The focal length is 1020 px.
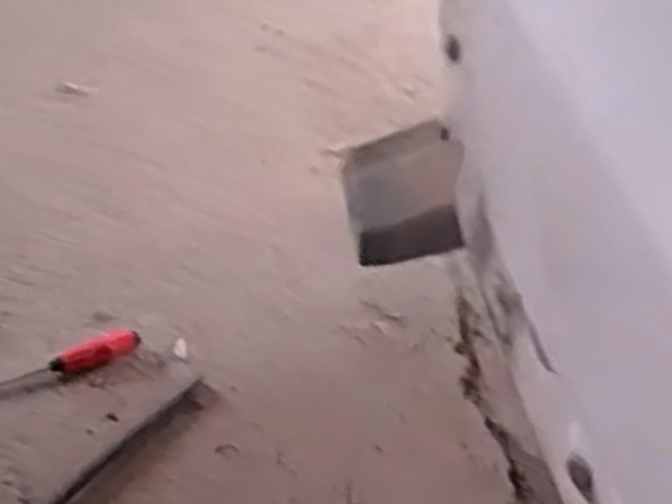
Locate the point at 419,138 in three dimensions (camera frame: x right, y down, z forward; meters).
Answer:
(0.067, -0.094, 0.872)

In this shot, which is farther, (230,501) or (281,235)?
(281,235)

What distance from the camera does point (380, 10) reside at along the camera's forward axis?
1.486 meters

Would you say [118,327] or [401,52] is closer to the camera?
[118,327]

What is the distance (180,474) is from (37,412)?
0.582ft

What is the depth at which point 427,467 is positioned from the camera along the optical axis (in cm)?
116.4

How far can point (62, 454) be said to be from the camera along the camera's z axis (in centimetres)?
107.3

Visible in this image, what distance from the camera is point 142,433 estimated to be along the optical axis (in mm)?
1112

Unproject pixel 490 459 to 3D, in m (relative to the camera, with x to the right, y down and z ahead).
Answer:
(0.170, 0.234, 1.180)

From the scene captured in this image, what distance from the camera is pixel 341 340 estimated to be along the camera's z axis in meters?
1.254

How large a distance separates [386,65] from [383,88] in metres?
0.033

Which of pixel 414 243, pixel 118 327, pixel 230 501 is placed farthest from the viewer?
pixel 118 327

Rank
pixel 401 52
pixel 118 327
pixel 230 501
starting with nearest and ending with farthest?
pixel 230 501 < pixel 118 327 < pixel 401 52

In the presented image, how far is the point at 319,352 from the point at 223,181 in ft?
0.884

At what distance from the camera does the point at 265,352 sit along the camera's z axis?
122.6 cm

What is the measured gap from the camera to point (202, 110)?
1.462m

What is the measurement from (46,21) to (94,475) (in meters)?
1.063

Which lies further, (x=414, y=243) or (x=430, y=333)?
(x=430, y=333)

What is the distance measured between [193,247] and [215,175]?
0.125 meters

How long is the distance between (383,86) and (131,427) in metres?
0.656

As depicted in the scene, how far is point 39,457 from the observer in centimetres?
106.5

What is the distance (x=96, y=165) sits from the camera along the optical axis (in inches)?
52.96

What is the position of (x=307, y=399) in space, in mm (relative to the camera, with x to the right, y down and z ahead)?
(-34, 174, 1203)
